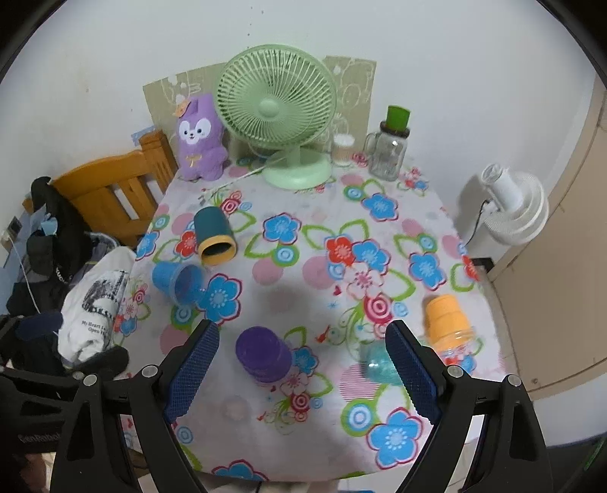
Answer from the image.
Looking through the camera, the surface at column 269, row 381 is about 28.1 cm away.
Looking through the camera, the turquoise cup at column 378, row 365 is about 25.6 cm away.
Looking through the camera, the purple plush toy at column 200, row 138 is about 46.9 cm away.
Looking through the camera, the flowered tablecloth at column 304, row 273 is about 39.3 cm away.
Looking through the camera, the small container at column 343, row 150 is about 53.8 cm away.
